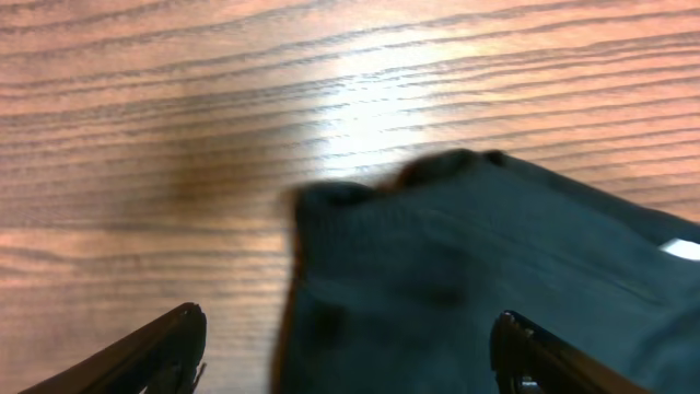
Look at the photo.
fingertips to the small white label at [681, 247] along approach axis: 7.0 cm
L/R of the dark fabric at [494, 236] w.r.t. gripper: Right
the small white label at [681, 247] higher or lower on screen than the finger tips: Higher
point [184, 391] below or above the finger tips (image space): Below
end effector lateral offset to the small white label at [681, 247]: Right 15.9 cm
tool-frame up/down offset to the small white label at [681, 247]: Down 2.3 cm
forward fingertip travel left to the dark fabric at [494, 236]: 6.4 cm
